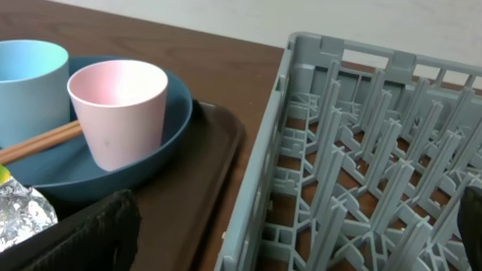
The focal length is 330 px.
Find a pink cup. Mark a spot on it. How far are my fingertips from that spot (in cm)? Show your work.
Where the fingertips would meet: at (290, 217), depth ~ 9.5 cm
Pink cup: at (117, 87), depth ~ 30.3 cm
Ahead = object depth - fingertip depth = 30.3 - 9.5 = 20.8 cm
Right of the fingertips ~ -16.1 cm
Down from the fingertips ~ -4.2 cm
Straight-line distance = sqrt(ahead**2 + right**2 + down**2) = sqrt(20.8**2 + (-16.1)**2 + (-4.2)**2) = 26.6 cm
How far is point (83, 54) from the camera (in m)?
0.47
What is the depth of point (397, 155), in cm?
38.2
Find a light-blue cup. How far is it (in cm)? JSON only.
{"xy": [17, 67], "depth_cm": 29.5}
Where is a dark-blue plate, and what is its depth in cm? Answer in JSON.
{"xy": [63, 172], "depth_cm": 28.4}
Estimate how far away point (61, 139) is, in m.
0.27
